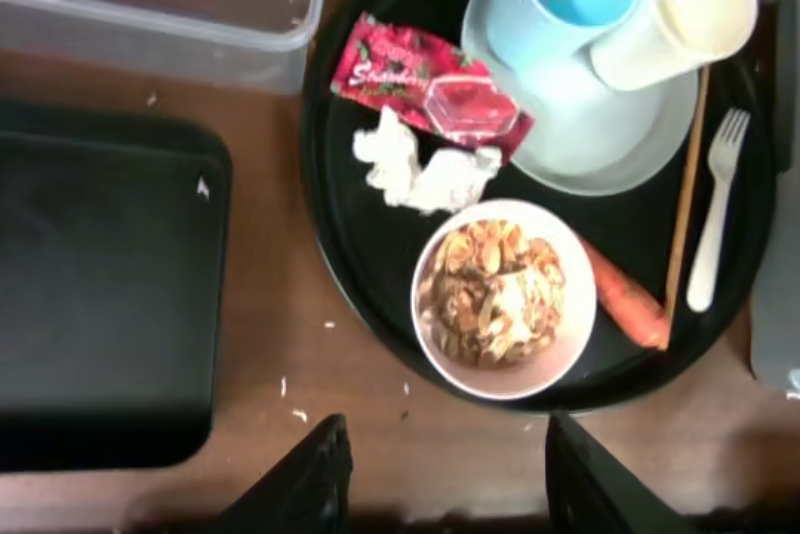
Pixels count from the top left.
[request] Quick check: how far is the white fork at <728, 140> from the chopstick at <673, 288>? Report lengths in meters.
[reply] 0.130 meters or so.
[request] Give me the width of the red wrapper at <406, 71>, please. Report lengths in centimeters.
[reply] About 5.5 centimeters, judging by the image.
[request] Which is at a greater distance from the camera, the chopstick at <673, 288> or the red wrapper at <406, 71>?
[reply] I think the chopstick.
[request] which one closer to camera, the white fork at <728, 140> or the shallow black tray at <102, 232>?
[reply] The shallow black tray is in front.
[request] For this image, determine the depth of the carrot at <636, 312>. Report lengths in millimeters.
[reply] Approximately 338 millimeters.
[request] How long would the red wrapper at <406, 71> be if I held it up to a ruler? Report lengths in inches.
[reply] About 5.1 inches.
